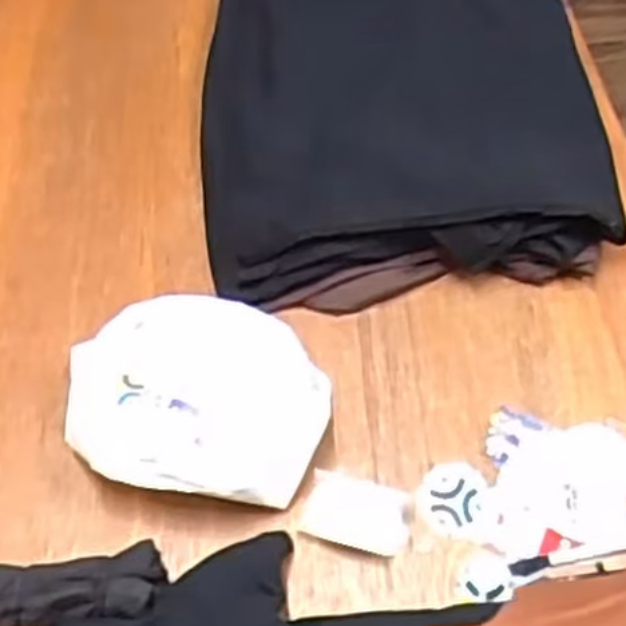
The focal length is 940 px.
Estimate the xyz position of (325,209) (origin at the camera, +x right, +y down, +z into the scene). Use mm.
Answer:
(12, -90, 797)

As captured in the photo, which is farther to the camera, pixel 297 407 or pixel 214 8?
pixel 214 8

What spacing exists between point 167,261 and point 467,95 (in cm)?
35.3

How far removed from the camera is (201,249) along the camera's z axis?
0.862m

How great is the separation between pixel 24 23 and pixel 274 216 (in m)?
0.452

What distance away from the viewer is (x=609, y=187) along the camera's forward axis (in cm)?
83.7

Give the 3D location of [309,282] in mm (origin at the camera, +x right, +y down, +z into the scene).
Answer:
(-2, -28, 810)

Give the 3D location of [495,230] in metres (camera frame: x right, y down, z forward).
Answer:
(0.156, -0.071, 0.786)

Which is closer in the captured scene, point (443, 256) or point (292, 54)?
point (443, 256)

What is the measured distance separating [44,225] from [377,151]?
32.6 centimetres

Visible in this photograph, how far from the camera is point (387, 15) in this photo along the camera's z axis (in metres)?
1.006

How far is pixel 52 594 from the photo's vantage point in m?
0.676

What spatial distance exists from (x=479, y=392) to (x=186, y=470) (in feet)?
0.787

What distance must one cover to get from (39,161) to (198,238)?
20.3 cm

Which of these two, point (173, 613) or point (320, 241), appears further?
point (320, 241)

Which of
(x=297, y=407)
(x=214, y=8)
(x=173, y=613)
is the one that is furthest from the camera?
(x=214, y=8)

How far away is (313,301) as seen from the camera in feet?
2.681

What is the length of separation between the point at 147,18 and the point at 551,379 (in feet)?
1.928

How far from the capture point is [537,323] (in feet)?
2.663

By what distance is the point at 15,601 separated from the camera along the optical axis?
67.8cm

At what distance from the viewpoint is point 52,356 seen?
0.818m

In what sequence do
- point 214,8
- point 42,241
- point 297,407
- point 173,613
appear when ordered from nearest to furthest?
point 173,613 → point 297,407 → point 42,241 → point 214,8

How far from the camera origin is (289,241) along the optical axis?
79.1cm
